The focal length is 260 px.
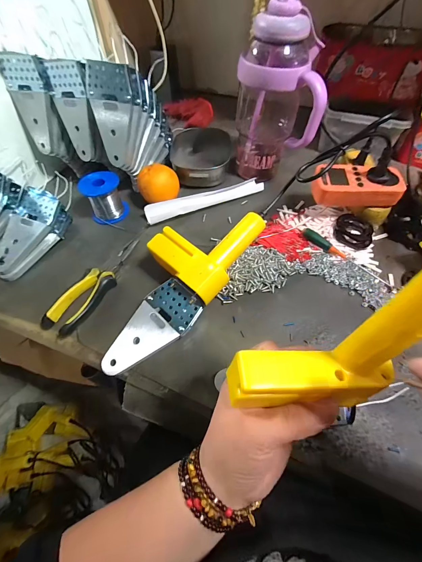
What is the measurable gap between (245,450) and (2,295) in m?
0.387

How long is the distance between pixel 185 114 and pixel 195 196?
0.302m

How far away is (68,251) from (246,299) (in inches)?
11.94

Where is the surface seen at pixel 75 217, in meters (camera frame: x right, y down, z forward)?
(-0.247, -0.116, 0.469)

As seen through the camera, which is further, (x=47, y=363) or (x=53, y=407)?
(x=53, y=407)

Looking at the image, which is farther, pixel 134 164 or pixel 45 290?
pixel 134 164

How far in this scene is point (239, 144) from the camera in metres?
0.494

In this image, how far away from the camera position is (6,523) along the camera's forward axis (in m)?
0.708

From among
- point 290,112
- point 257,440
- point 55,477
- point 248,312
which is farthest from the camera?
point 55,477

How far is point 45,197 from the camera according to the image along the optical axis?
415 millimetres

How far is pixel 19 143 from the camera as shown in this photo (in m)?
0.467

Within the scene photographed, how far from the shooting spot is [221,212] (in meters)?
0.471

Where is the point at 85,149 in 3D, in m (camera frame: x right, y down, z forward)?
(-0.219, -0.231, 0.453)

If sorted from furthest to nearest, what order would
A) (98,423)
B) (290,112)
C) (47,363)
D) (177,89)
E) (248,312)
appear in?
(98,423), (177,89), (47,363), (290,112), (248,312)

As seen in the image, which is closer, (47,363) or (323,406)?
(323,406)

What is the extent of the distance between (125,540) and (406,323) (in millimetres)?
244

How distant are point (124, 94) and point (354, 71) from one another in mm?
461

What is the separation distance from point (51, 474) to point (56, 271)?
30.77 inches

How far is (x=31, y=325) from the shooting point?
0.356m

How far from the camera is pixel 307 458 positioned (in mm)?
265

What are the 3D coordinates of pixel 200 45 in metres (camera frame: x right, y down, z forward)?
(-0.031, -0.662, 0.725)

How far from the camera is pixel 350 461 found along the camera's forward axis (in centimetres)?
26.0

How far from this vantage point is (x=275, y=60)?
1.310ft
